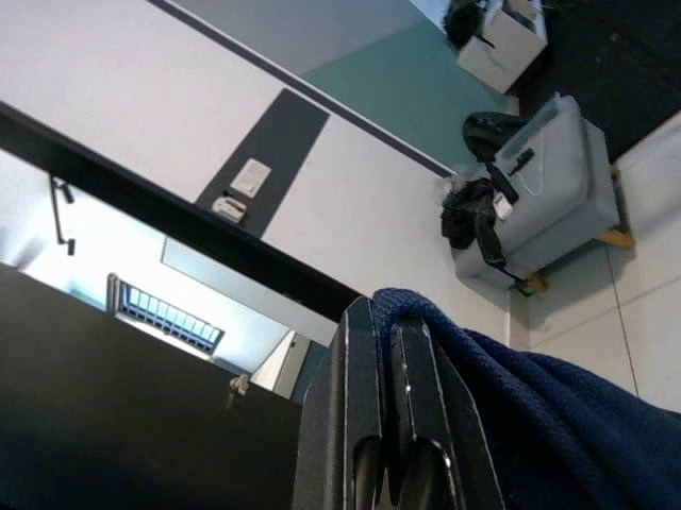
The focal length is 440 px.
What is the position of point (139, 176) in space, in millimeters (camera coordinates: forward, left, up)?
(1146, 543, 206)

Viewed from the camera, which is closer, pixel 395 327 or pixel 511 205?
pixel 395 327

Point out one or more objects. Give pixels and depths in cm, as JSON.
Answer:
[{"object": "blue knit fabric", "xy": [531, 404], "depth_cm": 9.0}]

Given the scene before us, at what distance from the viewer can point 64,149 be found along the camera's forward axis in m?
1.115

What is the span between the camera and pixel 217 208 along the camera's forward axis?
3.903 feet

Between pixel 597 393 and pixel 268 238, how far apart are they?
114.0cm

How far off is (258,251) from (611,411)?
44.35 inches

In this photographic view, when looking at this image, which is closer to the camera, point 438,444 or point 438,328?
point 438,444

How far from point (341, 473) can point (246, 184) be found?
4.161 feet

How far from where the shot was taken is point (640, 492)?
8.5 centimetres

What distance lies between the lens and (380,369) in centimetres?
7.7

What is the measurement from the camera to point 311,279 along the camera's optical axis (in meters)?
1.212

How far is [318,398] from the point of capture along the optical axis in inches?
3.07

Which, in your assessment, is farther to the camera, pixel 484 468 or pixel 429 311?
pixel 429 311

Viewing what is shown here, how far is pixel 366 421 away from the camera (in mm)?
67

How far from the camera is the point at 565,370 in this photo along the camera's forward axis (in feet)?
0.346

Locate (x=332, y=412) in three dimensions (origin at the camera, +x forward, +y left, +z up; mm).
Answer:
(69, 2, -26)
